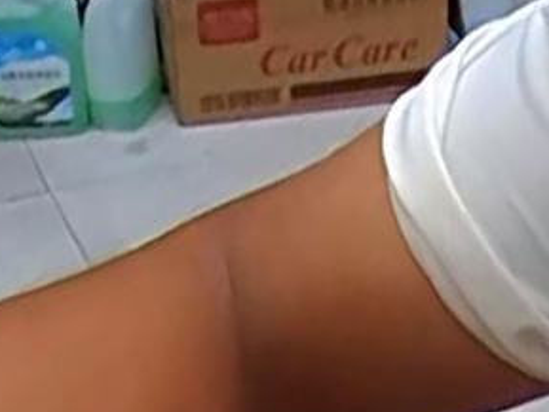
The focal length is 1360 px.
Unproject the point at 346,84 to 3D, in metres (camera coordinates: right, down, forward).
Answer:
(0.104, -0.175, 1.957)

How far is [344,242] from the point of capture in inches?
13.69

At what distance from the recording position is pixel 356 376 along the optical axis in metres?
0.354

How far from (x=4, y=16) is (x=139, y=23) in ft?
0.630

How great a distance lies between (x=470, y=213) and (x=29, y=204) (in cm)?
150.0

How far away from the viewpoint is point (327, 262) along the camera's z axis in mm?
346

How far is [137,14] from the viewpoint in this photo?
6.234 feet

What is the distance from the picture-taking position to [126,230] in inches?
71.35

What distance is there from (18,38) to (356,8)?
1.518 feet

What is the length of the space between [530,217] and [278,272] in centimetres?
7.0

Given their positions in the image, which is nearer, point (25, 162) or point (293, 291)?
point (293, 291)

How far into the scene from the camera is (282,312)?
0.340 m

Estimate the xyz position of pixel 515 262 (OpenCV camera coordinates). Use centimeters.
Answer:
(5.5, 1.3, 30.9)

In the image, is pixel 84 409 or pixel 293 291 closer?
pixel 84 409

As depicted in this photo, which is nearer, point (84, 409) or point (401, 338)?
point (84, 409)

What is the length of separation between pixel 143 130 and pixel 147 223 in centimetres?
13.8

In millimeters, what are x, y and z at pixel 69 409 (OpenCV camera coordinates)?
(-45, 45, 304)

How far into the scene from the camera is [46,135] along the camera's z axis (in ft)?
6.089

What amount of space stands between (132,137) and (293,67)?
24.5 cm

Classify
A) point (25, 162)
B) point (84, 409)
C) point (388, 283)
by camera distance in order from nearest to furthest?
point (84, 409) → point (388, 283) → point (25, 162)

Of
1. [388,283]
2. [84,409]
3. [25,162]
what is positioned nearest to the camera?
[84,409]

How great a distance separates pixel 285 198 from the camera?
37.1 cm

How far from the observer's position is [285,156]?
194.7 cm
